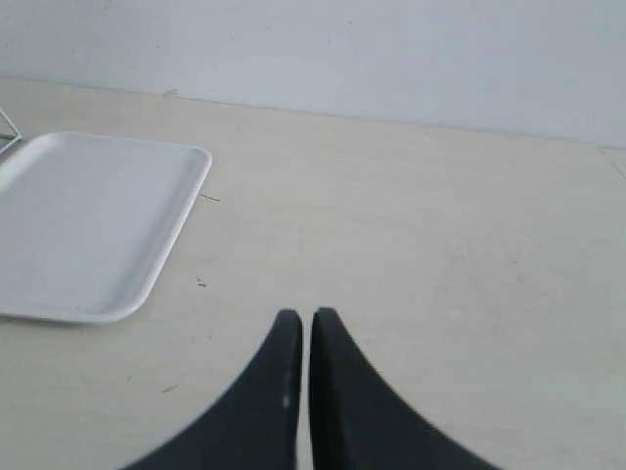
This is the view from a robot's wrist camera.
Measured at the fingertips, my distance to the tray at [88, 225] is 35.9 centimeters.
